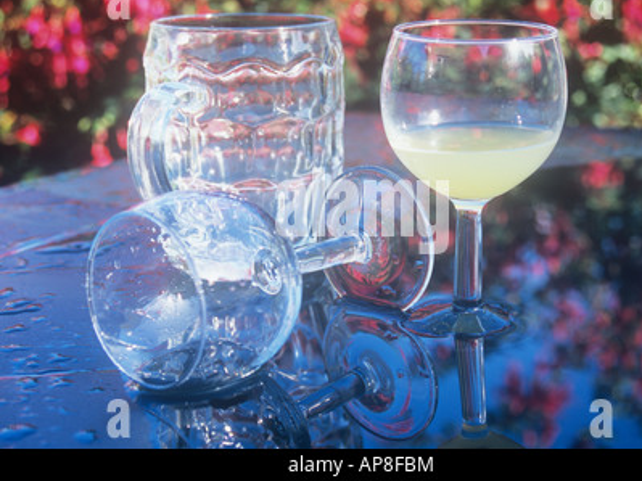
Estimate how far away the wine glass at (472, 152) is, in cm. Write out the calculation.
Opposite edges: (472, 20), (472, 439)
Physical span ≈ 18.8 cm
Span in the image = 439 − 20 = 419 px
Focal length ≈ 1680 px
Depth = focal length × physical span ÷ span in the image = 1680 × 18.8 ÷ 419 = 75.4 cm
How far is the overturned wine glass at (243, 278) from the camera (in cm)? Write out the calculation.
Opposite edges: (86, 281), (379, 254)
Physical span ≈ 11.8 cm
Span in the image = √((379 − 86)² + (281 − 254)²) = 294 px
Depth = focal length × physical span ÷ span in the image = 1680 × 11.8 ÷ 294 = 67.4 cm
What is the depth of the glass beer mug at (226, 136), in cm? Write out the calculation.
Opposite edges: (294, 14), (294, 242)
Physical span ≈ 10.8 cm
Span in the image = 242 − 14 = 228 px
Depth = focal length × physical span ÷ span in the image = 1680 × 10.8 ÷ 228 = 79.6 cm
